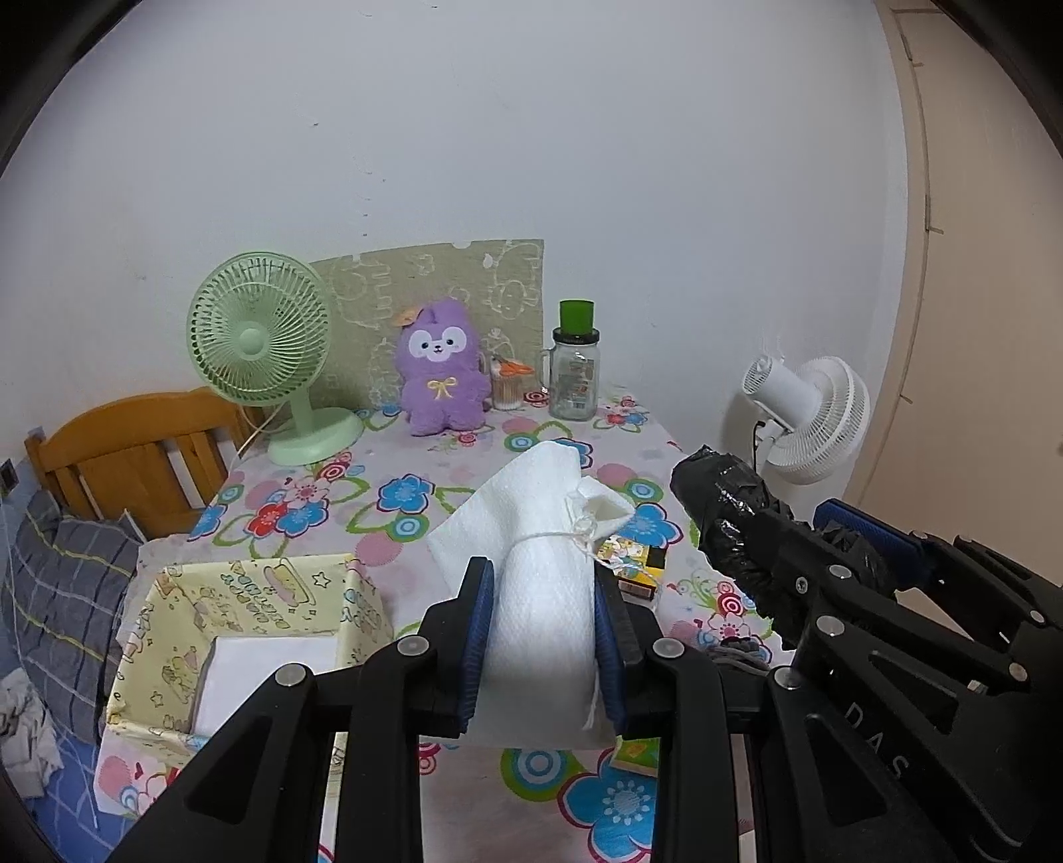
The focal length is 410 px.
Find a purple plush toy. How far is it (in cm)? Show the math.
Position in the image: (437, 358)
Edge pixels: (399, 373), (478, 361)
Size in the image = sqrt((478 - 399)^2 + (373 - 361)^2) = 80 px
True size: about 12.8 cm
Distance from the camera = focal length * true size / size in the image = 410 * 12.8 / 80 = 65.6 cm
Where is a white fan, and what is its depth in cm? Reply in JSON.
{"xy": [817, 405], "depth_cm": 68.2}
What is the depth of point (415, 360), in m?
0.605
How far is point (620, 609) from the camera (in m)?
0.096
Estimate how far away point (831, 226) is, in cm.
67.9
